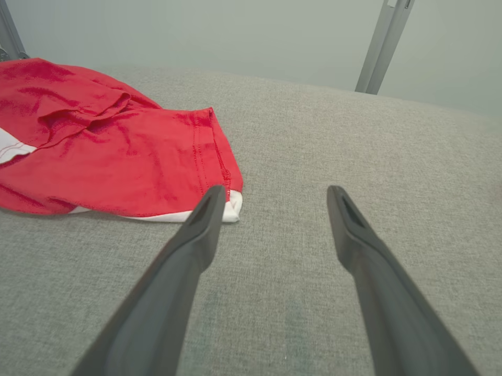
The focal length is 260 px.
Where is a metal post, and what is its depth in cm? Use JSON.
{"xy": [384, 47], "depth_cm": 63.3}
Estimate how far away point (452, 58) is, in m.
0.63
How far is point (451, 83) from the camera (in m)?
0.67
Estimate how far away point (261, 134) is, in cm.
26.3
